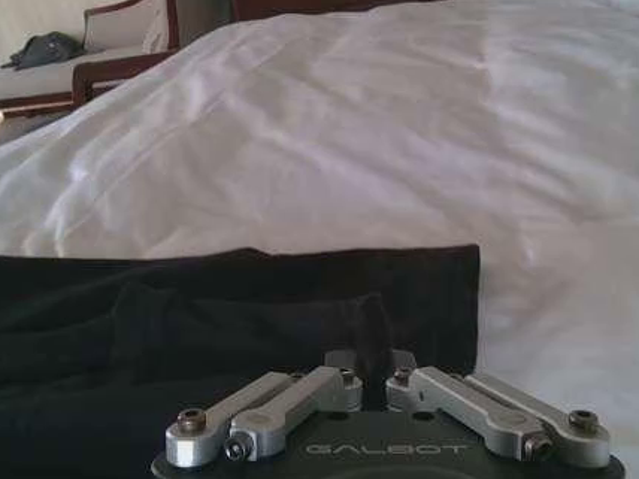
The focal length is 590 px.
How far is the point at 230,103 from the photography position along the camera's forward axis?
2.685 feet

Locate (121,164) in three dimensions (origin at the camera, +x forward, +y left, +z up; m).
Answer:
(0.653, 0.219, 0.083)

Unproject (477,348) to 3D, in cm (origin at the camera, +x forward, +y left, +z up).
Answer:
(30.7, -8.3, -5.8)

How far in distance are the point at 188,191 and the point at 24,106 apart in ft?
10.839

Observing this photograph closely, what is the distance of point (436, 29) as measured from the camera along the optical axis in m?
1.072

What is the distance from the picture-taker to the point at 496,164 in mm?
518

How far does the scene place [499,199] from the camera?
469 millimetres

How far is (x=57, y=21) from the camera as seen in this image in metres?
3.888

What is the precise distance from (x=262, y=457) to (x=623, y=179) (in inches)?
16.56

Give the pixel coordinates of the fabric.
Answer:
(93, 327)

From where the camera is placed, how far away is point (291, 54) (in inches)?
41.77

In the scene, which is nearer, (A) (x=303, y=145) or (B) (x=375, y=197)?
(B) (x=375, y=197)

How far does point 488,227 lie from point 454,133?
18.4 centimetres

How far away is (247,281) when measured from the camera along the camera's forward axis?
0.385 meters

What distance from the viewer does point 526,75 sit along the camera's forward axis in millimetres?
699

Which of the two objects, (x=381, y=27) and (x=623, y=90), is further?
(x=381, y=27)

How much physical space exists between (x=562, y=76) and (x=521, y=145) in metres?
0.193

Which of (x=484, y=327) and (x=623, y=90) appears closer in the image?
(x=484, y=327)
